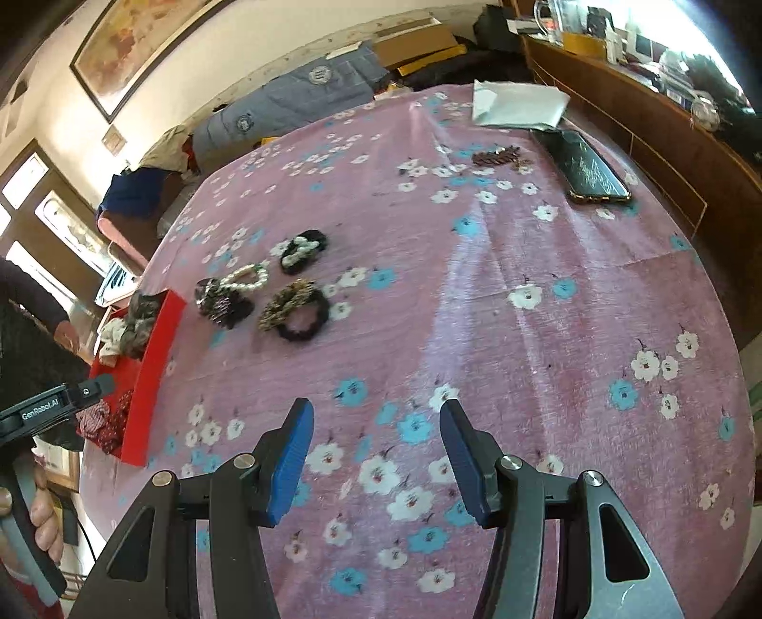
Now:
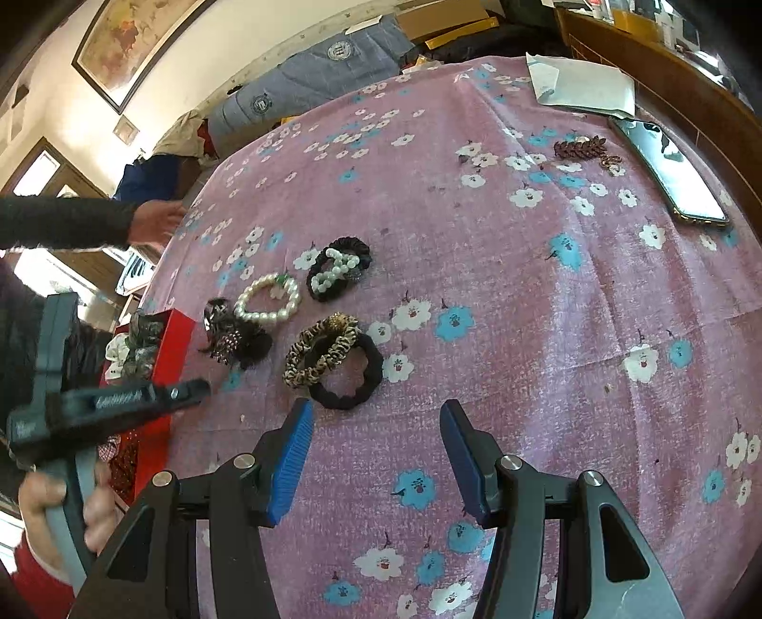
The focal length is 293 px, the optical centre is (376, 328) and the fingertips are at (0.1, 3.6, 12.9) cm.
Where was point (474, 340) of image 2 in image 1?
[395, 288]
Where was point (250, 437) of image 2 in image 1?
[231, 374]
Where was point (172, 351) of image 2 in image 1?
[166, 322]
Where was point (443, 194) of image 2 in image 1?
[383, 198]
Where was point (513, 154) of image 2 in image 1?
[439, 166]
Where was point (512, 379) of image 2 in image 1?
[420, 310]
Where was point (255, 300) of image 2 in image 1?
[238, 280]
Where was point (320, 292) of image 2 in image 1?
[289, 265]
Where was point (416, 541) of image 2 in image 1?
[353, 432]
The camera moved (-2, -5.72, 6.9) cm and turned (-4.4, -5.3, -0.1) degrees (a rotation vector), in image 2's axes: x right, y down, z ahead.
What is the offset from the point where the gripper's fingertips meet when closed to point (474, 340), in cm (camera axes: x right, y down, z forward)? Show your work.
In image 1: (395, 288)
Lens distortion: small
Corrected for the turn = (395, 288) rotated by (4.4, 5.3, 0.1) degrees = (423, 264)
Disparity in y = 264 − 340 = -76 px
Pixels from centre = 264 − 328 = -64 px
Depth = (focal length × move down − pixels from centre × move ahead) / disparity = (293 × (-5.72) − (-64) × 6.9) / (-76) = (-1675.96 − (-441.6)) / (-76) = -1234.36 / (-76) = 16.2 cm
Right of the camera ≈ 5.7 cm
Down from the camera ≈ 0.7 cm
From the fingertips = (right, down, depth) − fingertips = (5.7, 0.7, 16.2) − (0.1, 3.6, 12.9) = (5.6, -2.9, 3.3) cm
Between the fingers? no
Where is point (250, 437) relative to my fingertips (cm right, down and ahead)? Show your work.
In image 1: (231, 374)
Lens distortion: too large to triangulate
Estimated depth ≈ 19.5 cm
Right of the camera ≈ -9.5 cm
Down from the camera ≈ 8.2 cm
From the fingertips = (right, down, depth) − fingertips = (-9.5, 8.2, 19.5) − (0.1, 3.6, 12.9) = (-9.6, 4.6, 6.6) cm
Between the fingers? no
